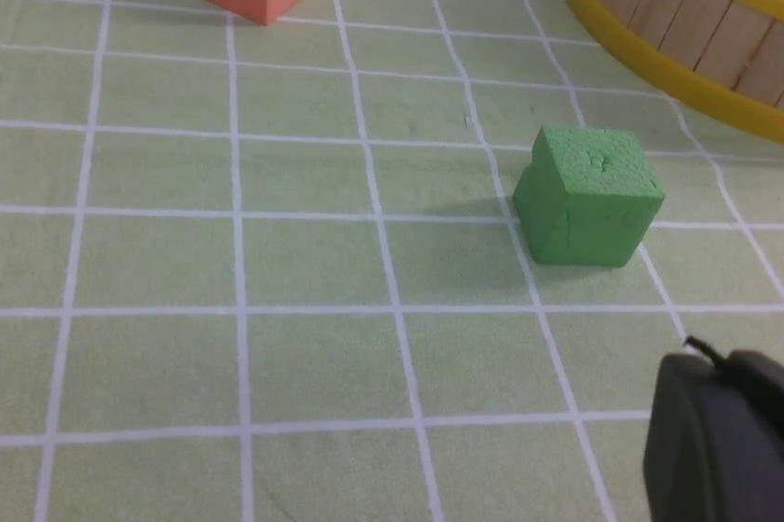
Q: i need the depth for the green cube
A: 265 mm.
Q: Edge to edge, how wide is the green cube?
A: 51 mm.
